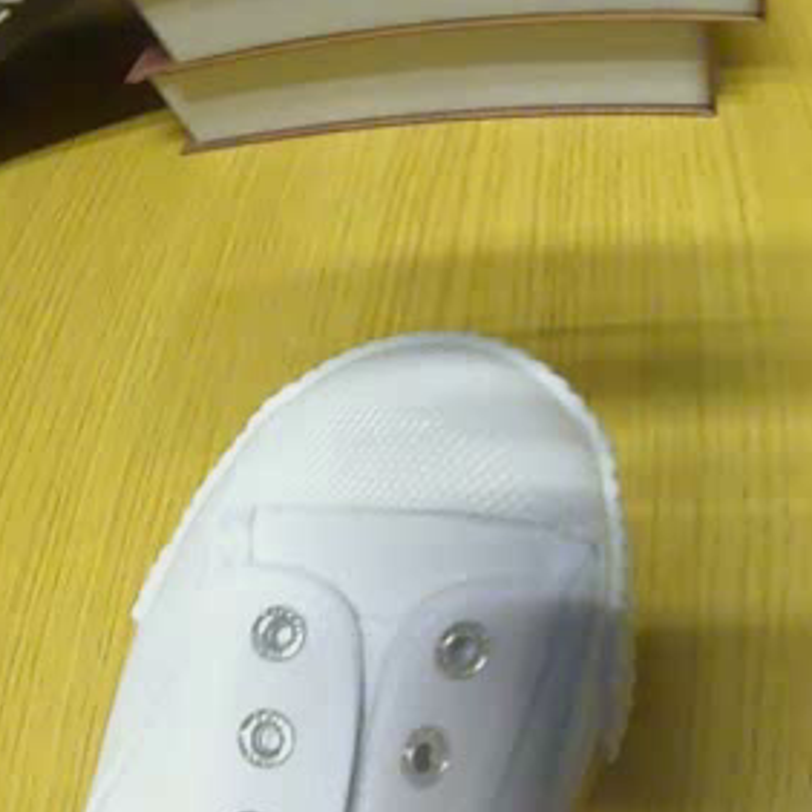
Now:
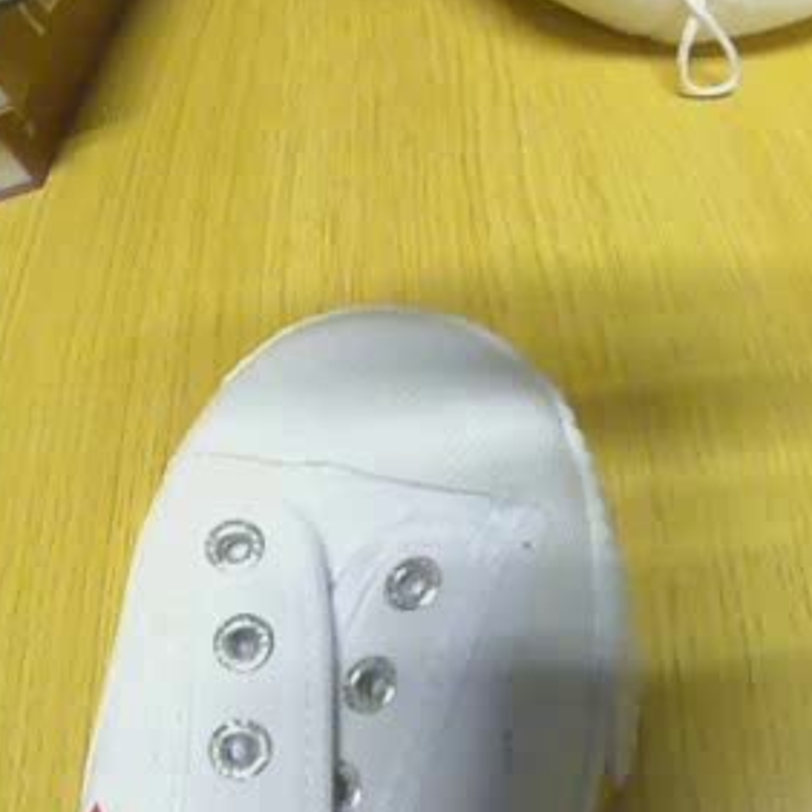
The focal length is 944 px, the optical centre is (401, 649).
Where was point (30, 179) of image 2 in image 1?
[700, 103]
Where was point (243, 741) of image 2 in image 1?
out of view
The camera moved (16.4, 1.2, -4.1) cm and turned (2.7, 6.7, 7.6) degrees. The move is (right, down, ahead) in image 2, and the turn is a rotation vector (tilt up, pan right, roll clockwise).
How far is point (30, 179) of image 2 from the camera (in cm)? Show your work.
In image 1: (700, 103)
Lens distortion: too large to triangulate
Estimated depth ≈ 27.1 cm
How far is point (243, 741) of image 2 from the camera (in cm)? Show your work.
In image 1: out of view, so can't triangulate
Estimated depth ≈ 13.9 cm
